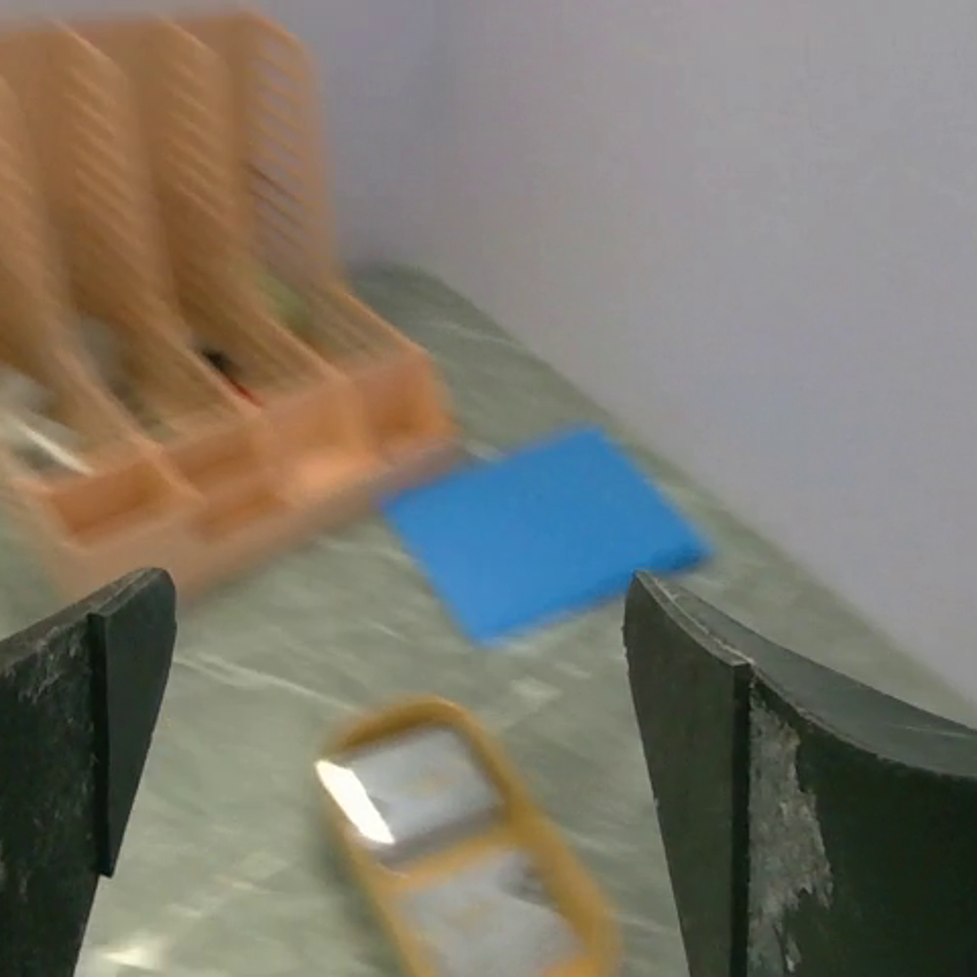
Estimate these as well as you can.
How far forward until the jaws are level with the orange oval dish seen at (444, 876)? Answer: 0.071 m
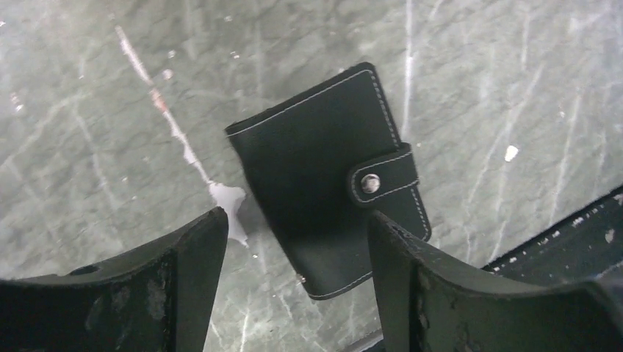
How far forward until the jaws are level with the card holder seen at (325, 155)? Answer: 0.023 m
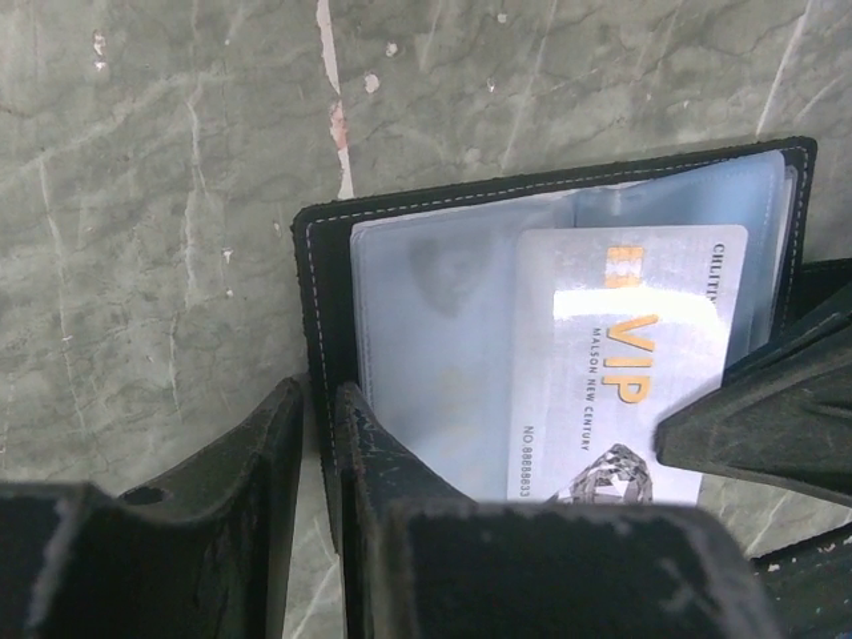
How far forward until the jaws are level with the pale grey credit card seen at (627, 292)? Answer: 0.020 m
